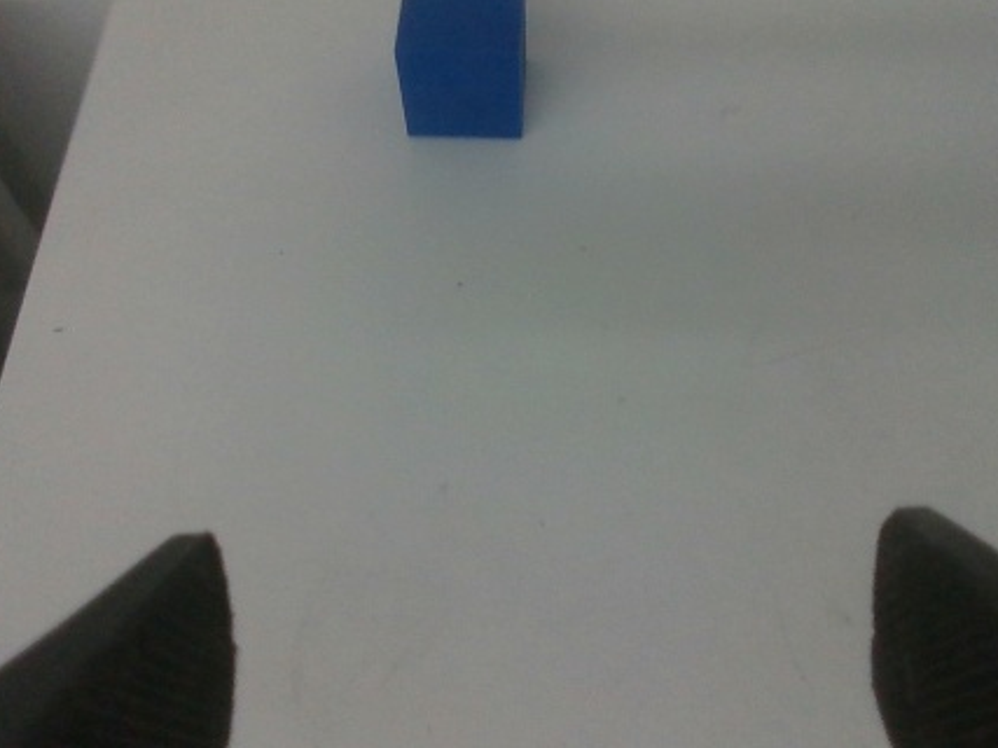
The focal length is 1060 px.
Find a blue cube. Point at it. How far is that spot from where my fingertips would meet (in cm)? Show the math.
Where the fingertips would meet: pixel (572, 586), depth ~ 11.9 cm
Blue cube: pixel (463, 12), depth ~ 44.3 cm
Forward = object depth - fingertip depth = 44.3 - 11.9 = 32.4 cm
Right of the fingertips ~ -3.5 cm
Down from the fingertips ~ -16.2 cm
Distance = sqrt(forward**2 + right**2 + down**2) = sqrt(32.4**2 + (-3.5)**2 + (-16.2)**2) = 36.4 cm
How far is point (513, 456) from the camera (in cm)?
39.1
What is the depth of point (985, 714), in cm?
9.4
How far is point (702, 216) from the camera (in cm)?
45.1
